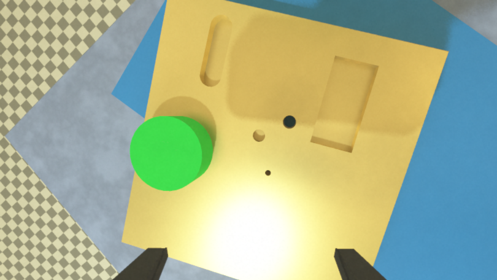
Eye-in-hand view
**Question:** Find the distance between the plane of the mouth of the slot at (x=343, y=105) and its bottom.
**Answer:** 0.8 centimeters

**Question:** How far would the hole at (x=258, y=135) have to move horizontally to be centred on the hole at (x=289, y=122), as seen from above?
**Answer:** 2.6 centimeters

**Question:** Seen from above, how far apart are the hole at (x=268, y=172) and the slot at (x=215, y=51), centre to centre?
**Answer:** 10.3 centimeters

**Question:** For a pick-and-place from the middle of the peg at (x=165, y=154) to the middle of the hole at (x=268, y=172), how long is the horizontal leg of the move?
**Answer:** 7.4 centimeters

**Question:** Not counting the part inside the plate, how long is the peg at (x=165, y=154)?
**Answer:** 2.6 centimeters

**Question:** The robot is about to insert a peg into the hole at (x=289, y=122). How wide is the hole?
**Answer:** 1.0 centimeters

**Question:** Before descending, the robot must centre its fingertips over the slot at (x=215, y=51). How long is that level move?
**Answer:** 11.5 centimeters

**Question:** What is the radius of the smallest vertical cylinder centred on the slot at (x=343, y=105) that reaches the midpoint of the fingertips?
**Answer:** 8.5 centimeters

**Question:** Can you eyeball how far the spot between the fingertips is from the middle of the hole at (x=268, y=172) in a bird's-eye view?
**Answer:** 1.2 centimeters

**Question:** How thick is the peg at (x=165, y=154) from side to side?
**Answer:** 5.5 centimeters

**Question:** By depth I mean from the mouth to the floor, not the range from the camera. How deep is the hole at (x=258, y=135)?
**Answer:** 0.8 centimeters

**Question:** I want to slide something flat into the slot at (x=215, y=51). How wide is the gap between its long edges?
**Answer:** 1.7 centimeters

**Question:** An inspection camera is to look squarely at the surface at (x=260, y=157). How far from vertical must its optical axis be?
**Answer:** 0 deg

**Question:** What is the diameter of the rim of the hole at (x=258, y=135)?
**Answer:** 1.0 centimeters

